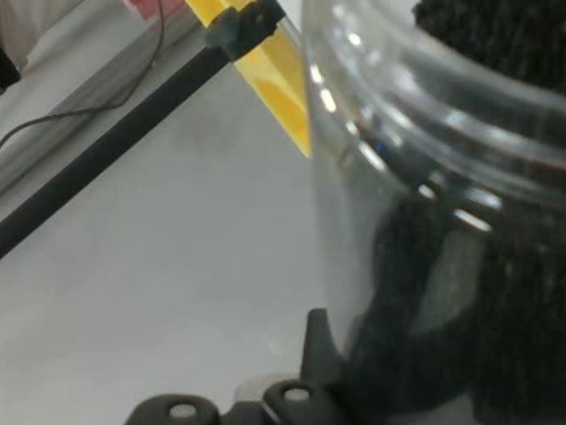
How far apart, point to point, are the surface at (x=200, y=205) and the surface at (x=261, y=323), in m?
Answer: Between the surface at (x=200, y=205) and the surface at (x=261, y=323), the distance is 0.31 meters.
Is the camera more than 4 meters away from the surface at (x=200, y=205)?
Answer: Nope
Please report the distance between the lens and the surface at (x=89, y=157). [m]
Answer: From the viewpoint of this photo, the surface at (x=89, y=157) is 0.70 meters away.
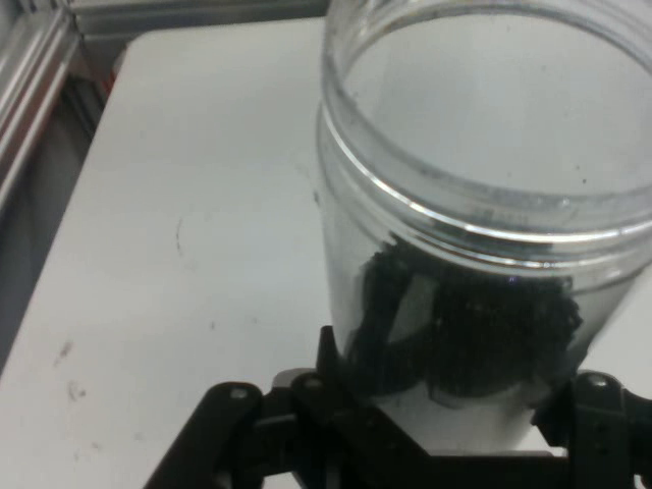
How far apart, point to point, are the surface at (x=26, y=69) and the surface at (x=111, y=289), in m?
Answer: Between the surface at (x=26, y=69) and the surface at (x=111, y=289), the distance is 0.41 meters.
Is the camera more than 0.3 meters away from the surface at (x=111, y=289)?
Answer: Yep
Please report the distance between the lens and the surface at (x=232, y=300). [m]
Answer: From the viewpoint of this photo, the surface at (x=232, y=300) is 0.45 meters away.
